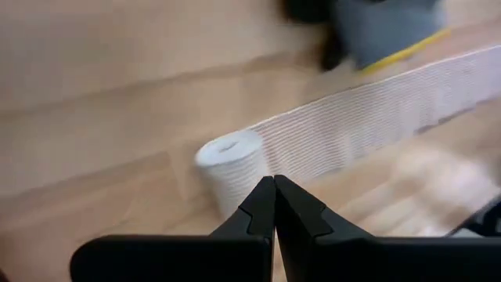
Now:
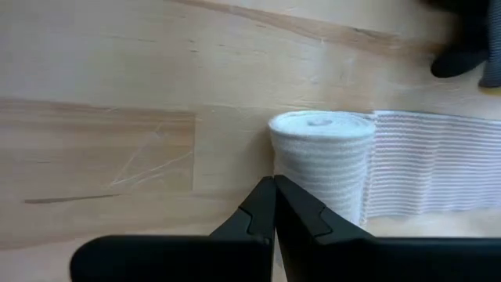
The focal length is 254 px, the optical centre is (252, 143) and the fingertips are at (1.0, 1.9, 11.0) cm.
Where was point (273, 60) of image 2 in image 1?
[202, 103]
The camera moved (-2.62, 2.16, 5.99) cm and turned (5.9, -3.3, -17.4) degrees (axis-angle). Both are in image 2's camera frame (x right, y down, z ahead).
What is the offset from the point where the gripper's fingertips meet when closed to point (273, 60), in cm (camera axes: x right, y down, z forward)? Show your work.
Match in image 1: (202, 103)
Lens distortion: small
With the camera's turn undone = (202, 103) rotated by (-5.9, 3.3, 17.4) degrees = (227, 119)
Parallax in y = 119 - 60 = 59 px
Pixels from centre = 119 - 143 = -24 px
Depth = (focal length * move down - pixels from centre * move ahead) / parallax = (254 * 2.16 - (-24) * 5.99) / 59 = (548.64 - (-143.76)) / 59 = 692.4 / 59 = 11.7 cm
Right of the camera = (x - centre x) * depth / focal length = (273 - 252) * 11.7 / 254 = 1.0 cm
Down from the camera = (y - centre y) * depth / focal length = (60 - 143) * 11.7 / 254 = -3.8 cm
Offset = (right, down, depth) - fingertips = (1.0, -3.8, 11.7) - (1.0, 1.9, 11.0) = (0.0, -5.7, 0.7) cm
Is that point where the fingertips would close? no
